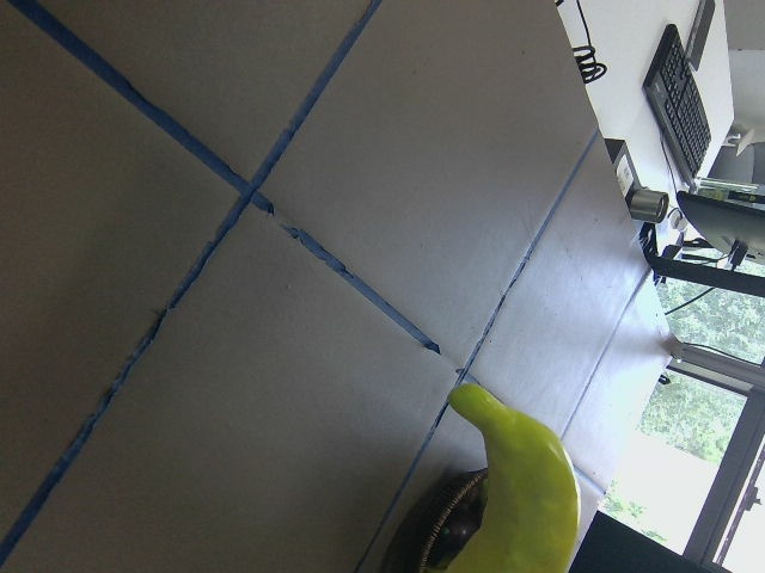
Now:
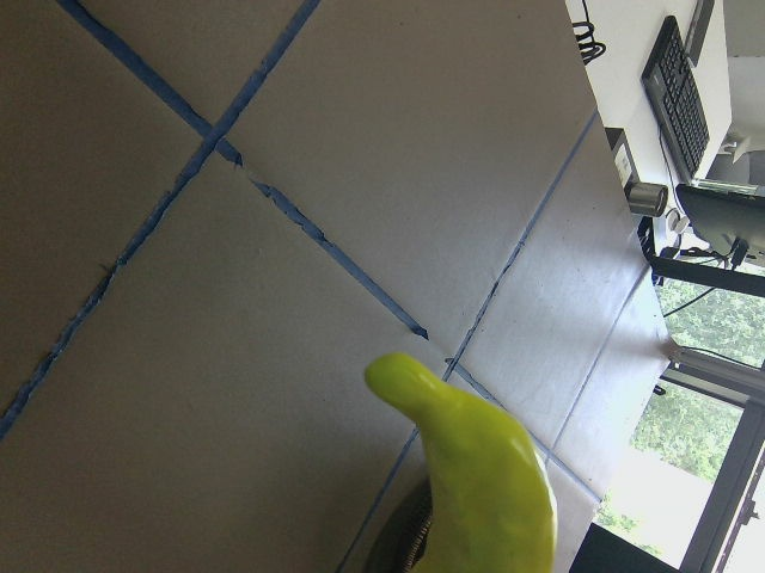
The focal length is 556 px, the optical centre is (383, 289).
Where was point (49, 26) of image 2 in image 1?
[110, 110]
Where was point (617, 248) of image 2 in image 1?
[618, 255]
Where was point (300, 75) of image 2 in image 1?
[324, 128]
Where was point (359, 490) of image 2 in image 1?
[377, 493]
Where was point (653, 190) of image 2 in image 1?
[654, 197]
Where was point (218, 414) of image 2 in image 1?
[253, 433]
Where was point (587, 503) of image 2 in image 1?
[591, 495]
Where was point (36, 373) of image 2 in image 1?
[100, 407]
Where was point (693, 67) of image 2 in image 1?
[694, 71]
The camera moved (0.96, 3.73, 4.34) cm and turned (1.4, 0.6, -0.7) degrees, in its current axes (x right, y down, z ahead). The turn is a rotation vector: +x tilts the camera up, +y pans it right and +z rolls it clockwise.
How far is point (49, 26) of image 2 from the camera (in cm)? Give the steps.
Match in image 1: (110, 110)
Lens distortion: small
With the camera's turn undone = (110, 110) rotated by (-1.4, -0.6, 0.7) degrees = (107, 121)
Disparity in y = 121 - 26 = 95 px
Pixels from centre = 121 - 289 = -168 px
Depth = (focal length × move down - pixels from centre × move ahead) / disparity = (556 × 3.73 - (-168) × 4.34) / 95 = (2073.88 - (-729.12)) / 95 = 2803 / 95 = 29.5 cm
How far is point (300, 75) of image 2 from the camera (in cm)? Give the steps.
Match in image 1: (324, 128)
Lens distortion: small
With the camera's turn undone = (324, 128) rotated by (-1.4, -0.6, 0.7) degrees = (320, 142)
Disparity in y = 142 - 75 = 67 px
Pixels from centre = 142 - 289 = -147 px
Depth = (focal length × move down - pixels from centre × move ahead) / disparity = (556 × 3.73 - (-147) × 4.34) / 67 = (2073.88 - (-637.98)) / 67 = 2711.86 / 67 = 40.5 cm
